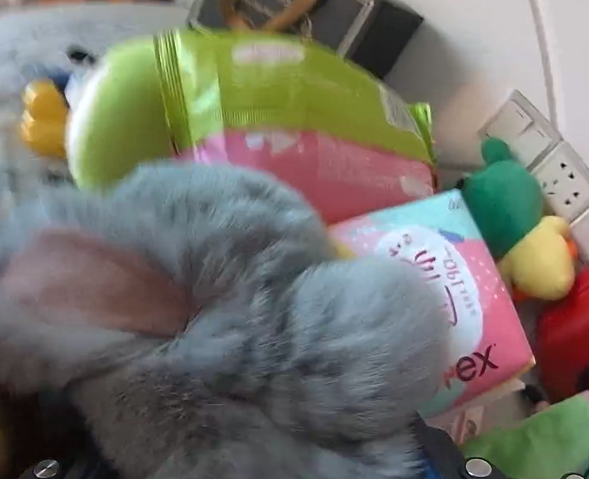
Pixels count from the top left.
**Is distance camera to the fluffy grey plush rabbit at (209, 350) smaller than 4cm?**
No

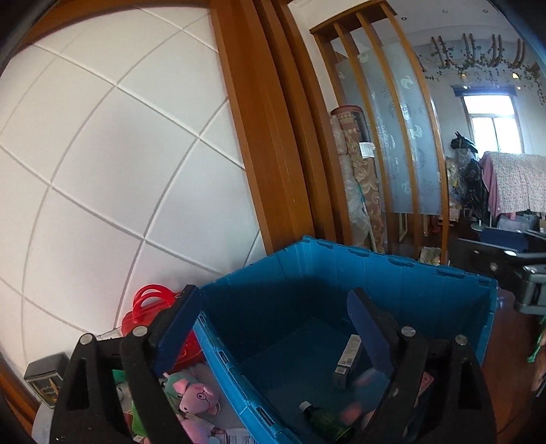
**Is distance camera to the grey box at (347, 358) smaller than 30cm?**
No

